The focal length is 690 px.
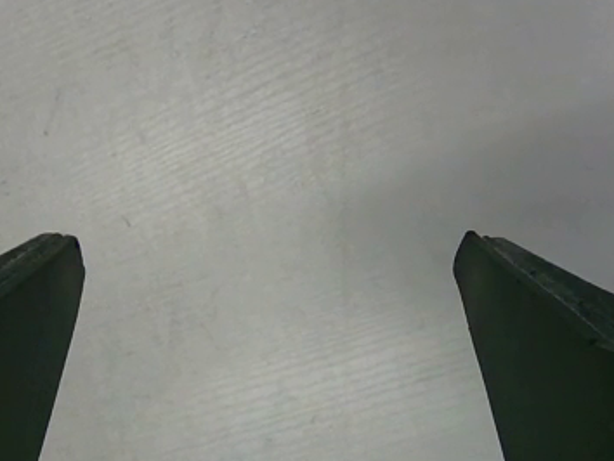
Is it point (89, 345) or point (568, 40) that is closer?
point (568, 40)

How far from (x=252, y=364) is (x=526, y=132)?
156 millimetres

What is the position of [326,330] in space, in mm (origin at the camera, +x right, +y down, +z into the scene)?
(8, 43, 307)

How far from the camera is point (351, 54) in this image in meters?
0.287

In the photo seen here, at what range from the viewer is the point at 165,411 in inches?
12.85

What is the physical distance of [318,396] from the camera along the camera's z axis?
313 mm

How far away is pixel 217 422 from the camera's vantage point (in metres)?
0.323

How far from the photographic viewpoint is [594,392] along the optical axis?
9.5 centimetres

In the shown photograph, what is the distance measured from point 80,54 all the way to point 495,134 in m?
0.189

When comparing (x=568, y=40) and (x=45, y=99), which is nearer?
(x=568, y=40)

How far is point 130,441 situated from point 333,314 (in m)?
0.117

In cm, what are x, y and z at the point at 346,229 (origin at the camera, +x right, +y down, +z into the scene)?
(1.7, -0.1, 29.9)

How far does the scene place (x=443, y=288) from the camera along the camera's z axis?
29.6 centimetres

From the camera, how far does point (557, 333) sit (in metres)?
0.105

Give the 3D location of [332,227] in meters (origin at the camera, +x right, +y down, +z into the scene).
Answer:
(0.011, -0.002, 0.300)

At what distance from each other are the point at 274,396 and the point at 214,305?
0.159ft

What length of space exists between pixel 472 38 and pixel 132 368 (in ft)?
0.700

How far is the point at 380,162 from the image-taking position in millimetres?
292

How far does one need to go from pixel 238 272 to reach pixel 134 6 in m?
0.130

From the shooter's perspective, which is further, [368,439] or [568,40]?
[368,439]

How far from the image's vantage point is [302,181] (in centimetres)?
29.9
